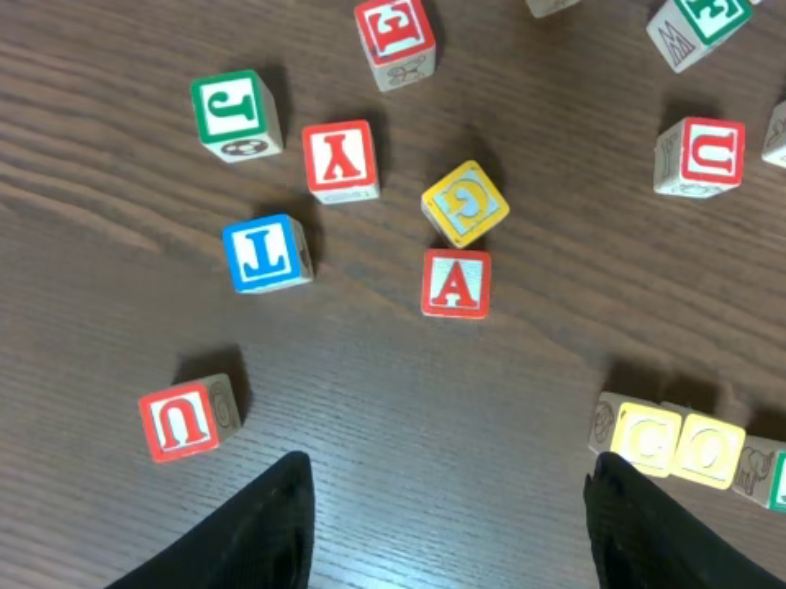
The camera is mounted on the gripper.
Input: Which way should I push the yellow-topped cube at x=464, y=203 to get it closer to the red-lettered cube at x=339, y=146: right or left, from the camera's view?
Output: Left.
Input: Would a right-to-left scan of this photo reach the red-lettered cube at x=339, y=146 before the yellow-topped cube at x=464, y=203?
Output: No.
